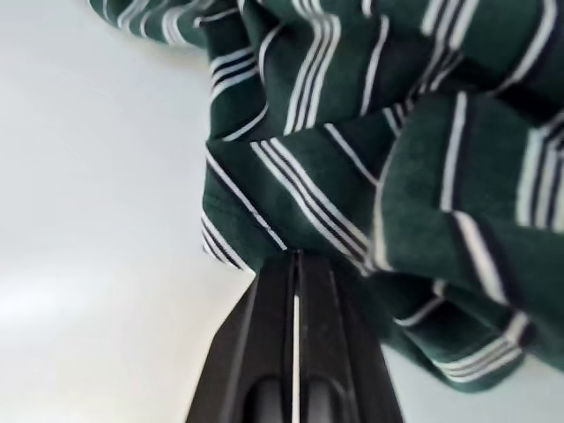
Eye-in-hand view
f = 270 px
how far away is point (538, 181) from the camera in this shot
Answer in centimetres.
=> approx. 8.1 centimetres
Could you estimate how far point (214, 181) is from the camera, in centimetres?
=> approx. 10.7 centimetres
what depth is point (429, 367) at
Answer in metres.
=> approx. 0.100 metres
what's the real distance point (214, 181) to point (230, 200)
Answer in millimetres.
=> approx. 10 millimetres
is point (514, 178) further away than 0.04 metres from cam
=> yes
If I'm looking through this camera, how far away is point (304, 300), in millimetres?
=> approx. 66 millimetres
